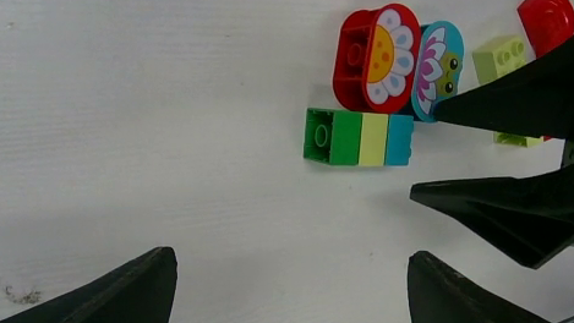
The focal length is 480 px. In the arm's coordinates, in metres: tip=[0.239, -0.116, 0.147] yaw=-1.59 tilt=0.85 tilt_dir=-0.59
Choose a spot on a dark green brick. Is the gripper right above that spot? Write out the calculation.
Dark green brick: pixel (333, 130)
Spot straight below the gripper: (167, 193)
Offset right in the picture: about 0.085 m
Offset up in the picture: about 0.034 m
Picture right, in the arm's axes = (cos(yaw), sin(yaw)) = (cos(-1.59), sin(-1.59)) = (-0.019, -1.000)
Picture up, in the arm's axes = (-sin(yaw), cos(yaw)) = (1.000, -0.019)
Move = offset right * picture right + offset up * picture up = 0.085 * (-0.019, -1.000) + 0.034 * (1.000, -0.019) = (0.032, -0.086) m
Target = tip + move = (0.239, -0.116) + (0.032, -0.086) = (0.271, -0.202) m
Distance to move = sqrt(0.032^2 + (-0.086)^2) = 0.092 m
Lined up (within 0.02 m)? 0.092 >= 0.02, so no
